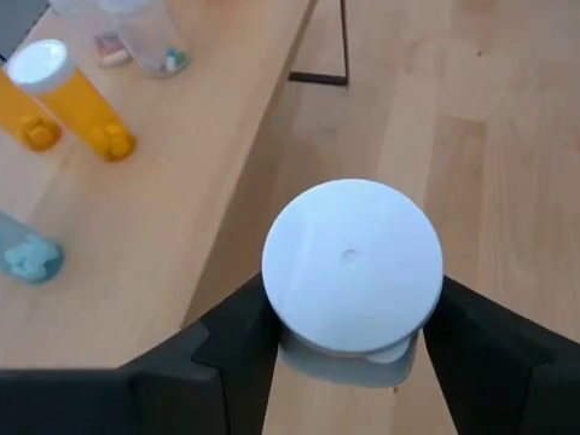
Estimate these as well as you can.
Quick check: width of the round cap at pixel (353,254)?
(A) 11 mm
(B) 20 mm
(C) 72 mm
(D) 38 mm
D
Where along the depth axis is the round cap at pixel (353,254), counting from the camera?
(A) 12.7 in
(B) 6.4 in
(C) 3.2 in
C
